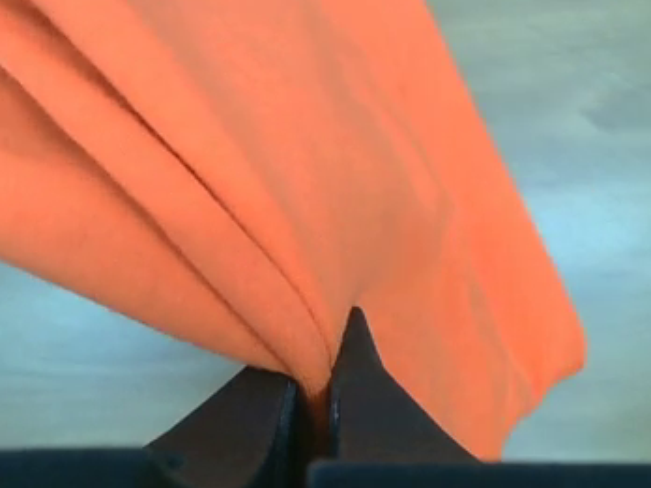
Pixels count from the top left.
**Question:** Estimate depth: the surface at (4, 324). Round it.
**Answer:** About 28cm from the camera.

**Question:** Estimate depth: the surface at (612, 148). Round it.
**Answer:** About 31cm from the camera.

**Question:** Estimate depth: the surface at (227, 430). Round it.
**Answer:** About 9cm from the camera.

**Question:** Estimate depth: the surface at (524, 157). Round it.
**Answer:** About 31cm from the camera.

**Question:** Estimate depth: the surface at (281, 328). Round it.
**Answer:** About 11cm from the camera.

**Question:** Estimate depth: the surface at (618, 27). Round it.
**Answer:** About 31cm from the camera.

